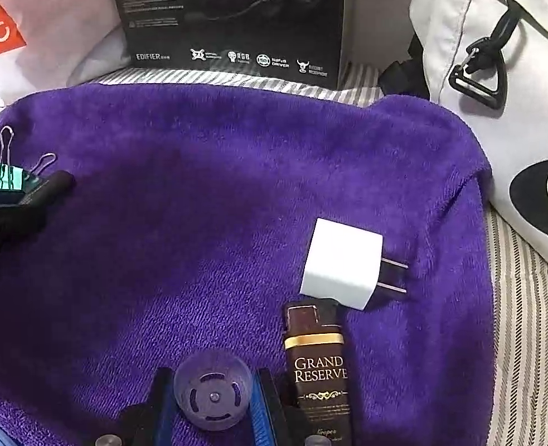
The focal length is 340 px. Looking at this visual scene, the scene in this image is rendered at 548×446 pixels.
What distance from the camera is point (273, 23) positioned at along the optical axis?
251 millimetres

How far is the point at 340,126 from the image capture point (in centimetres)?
19.1

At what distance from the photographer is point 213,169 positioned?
0.646 feet

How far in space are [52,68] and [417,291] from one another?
366 millimetres

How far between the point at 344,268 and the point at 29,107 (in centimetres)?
27.3

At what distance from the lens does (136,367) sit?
121mm

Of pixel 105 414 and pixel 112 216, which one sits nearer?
pixel 105 414

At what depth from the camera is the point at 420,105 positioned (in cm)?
18.8

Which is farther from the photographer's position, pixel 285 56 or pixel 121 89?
pixel 285 56

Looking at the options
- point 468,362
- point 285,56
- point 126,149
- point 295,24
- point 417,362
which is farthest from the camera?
point 285,56

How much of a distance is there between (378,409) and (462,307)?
0.052 meters

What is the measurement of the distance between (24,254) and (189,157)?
11.4cm

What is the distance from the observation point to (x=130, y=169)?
0.656 feet

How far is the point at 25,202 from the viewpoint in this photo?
0.554 ft

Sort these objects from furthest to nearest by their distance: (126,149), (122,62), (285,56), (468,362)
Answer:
1. (122,62)
2. (285,56)
3. (126,149)
4. (468,362)

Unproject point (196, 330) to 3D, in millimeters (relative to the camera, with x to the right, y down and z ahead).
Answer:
(-31, 44, 133)

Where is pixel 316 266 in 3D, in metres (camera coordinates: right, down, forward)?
(0.016, 0.016, 0.128)

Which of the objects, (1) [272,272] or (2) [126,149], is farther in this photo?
(2) [126,149]

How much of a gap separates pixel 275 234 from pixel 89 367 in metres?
0.105

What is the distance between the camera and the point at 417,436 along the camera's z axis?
0.101 metres

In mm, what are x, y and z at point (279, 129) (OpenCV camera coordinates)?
(5, -55, 200)

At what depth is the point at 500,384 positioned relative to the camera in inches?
4.88

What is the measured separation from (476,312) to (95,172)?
0.221 meters
